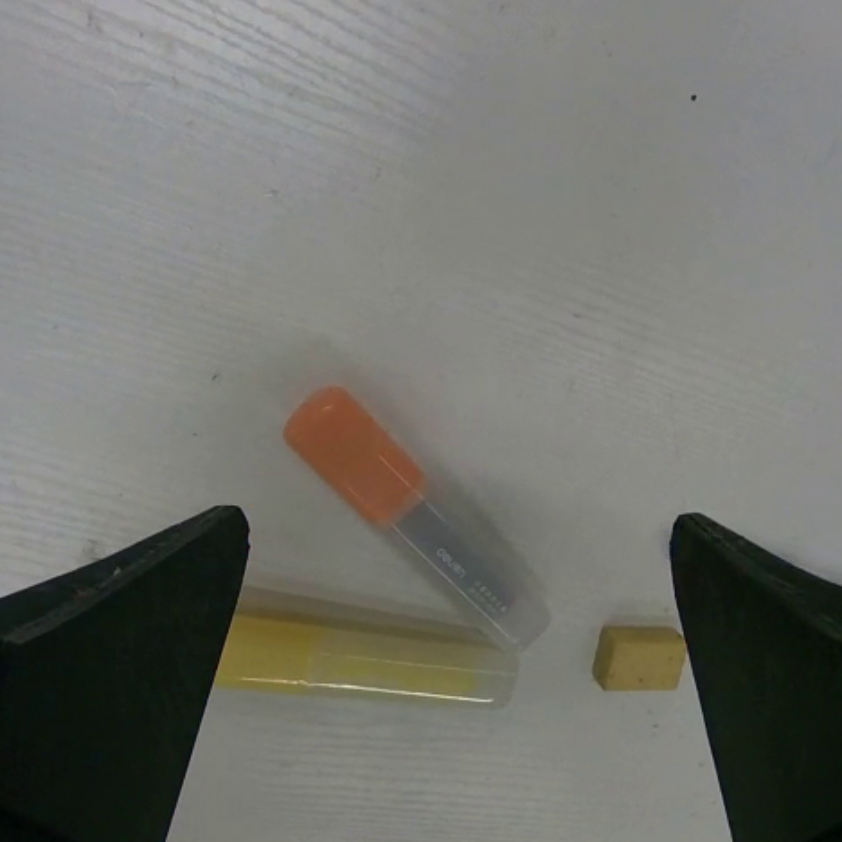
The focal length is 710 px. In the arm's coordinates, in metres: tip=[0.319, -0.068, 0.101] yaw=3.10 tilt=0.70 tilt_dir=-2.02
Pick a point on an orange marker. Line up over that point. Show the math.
Orange marker: at (330, 430)
Going straight down, the gripper lands at: (389, 444)
Offset right in the image ≈ -0.017 m
Offset up in the image ≈ 0.005 m
Image right, in the arm's axes = (cos(yaw), sin(yaw)) = (cos(3.10), sin(3.10)) = (-0.999, 0.042)
Image up, in the arm's axes = (-sin(yaw), cos(yaw)) = (-0.042, -0.999)
Move = offset right * image right + offset up * image up = -0.017 * (-0.999, 0.042) + 0.005 * (-0.042, -0.999) = (0.017, -0.006) m
Target = tip + move = (0.319, -0.068) + (0.017, -0.006) = (0.336, -0.074) m
Distance to move = sqrt(0.017^2 + (-0.006)^2) = 0.018 m
Lined up already (within 0.02 m)? 0.018 < 0.02, so yes
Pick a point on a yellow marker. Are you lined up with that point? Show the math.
Yellow marker: at (274, 655)
Going straight down, the gripper lands at: (389, 444)
Offset right in the image ≈ -0.038 m
Offset up in the image ≈ -0.069 m
Image right, in the arm's axes = (cos(yaw), sin(yaw)) = (cos(3.10), sin(3.10)) = (-0.999, 0.042)
Image up, in the arm's axes = (-sin(yaw), cos(yaw)) = (-0.042, -0.999)
Move = offset right * image right + offset up * image up = -0.038 * (-0.999, 0.042) + (-0.069) * (-0.042, -0.999) = (0.041, 0.067) m
Target = tip + move = (0.319, -0.068) + (0.041, 0.067) = (0.360, -0.001) m
Distance to move = sqrt(0.041^2 + 0.067^2) = 0.079 m
Lined up (within 0.02 m)? 0.079 >= 0.02, so no
